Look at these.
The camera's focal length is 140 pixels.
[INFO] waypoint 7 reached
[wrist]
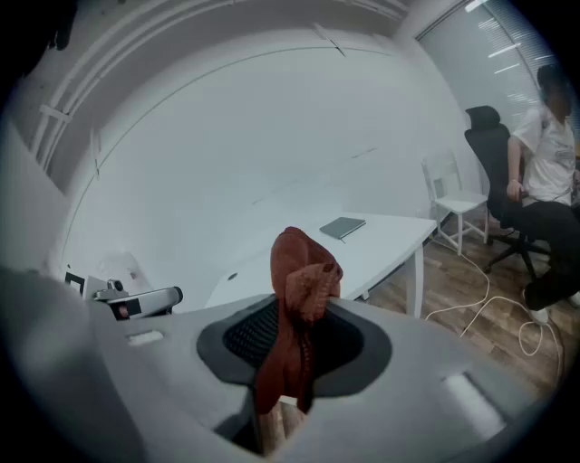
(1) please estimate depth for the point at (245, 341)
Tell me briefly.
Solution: I'd estimate 0.064 metres.
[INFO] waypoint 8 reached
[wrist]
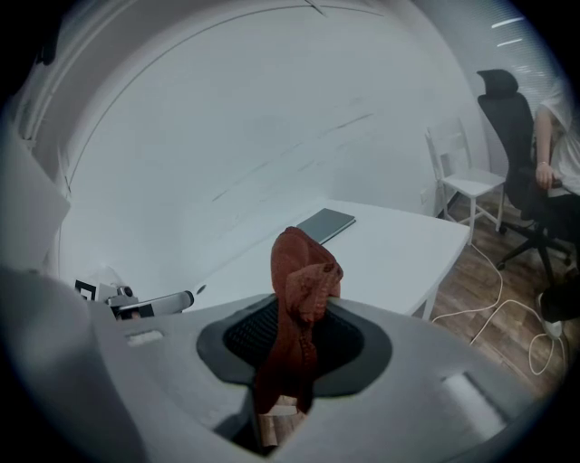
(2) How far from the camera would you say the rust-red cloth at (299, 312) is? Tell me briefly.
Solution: The depth is 0.090 metres.
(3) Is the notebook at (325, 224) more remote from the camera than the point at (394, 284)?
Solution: yes
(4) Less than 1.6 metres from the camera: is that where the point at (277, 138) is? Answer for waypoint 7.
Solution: yes
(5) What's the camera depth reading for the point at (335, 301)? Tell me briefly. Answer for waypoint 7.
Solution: Looks like 0.089 metres.
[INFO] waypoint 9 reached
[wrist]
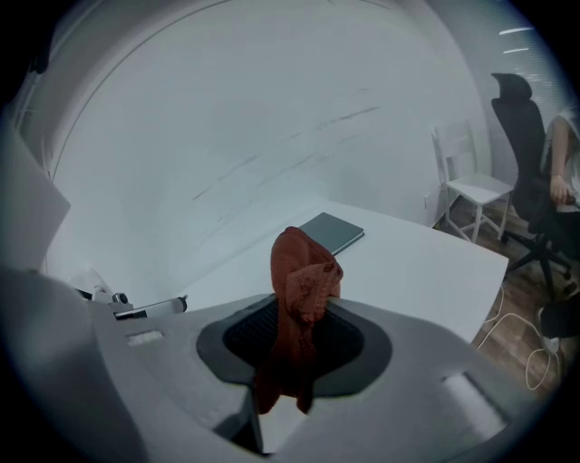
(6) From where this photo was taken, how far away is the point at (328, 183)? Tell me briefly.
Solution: Estimated at 0.614 metres.
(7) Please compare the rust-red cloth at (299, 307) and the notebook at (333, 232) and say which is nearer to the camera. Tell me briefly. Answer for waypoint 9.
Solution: The rust-red cloth is closer.
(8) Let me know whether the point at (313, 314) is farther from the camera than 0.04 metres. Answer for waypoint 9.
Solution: yes
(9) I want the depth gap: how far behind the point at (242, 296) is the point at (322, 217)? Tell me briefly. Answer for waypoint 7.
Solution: That's about 0.416 metres.
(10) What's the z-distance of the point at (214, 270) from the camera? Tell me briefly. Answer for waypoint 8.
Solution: Around 0.734 metres.
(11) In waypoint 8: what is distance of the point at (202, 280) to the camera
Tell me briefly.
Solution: It's 0.728 metres away.
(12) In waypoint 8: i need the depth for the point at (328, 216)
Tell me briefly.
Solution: Maybe 0.511 metres.
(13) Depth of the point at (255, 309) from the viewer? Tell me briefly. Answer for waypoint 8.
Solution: I'd say 0.077 metres.
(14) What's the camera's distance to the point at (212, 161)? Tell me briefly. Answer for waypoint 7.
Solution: The point at (212, 161) sits about 0.773 metres away.
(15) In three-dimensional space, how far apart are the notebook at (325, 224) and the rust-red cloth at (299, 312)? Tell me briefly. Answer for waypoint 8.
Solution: roughly 0.405 metres
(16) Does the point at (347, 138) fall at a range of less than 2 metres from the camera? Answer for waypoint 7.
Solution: yes
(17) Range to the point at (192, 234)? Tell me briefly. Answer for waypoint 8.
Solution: Close to 0.663 metres.
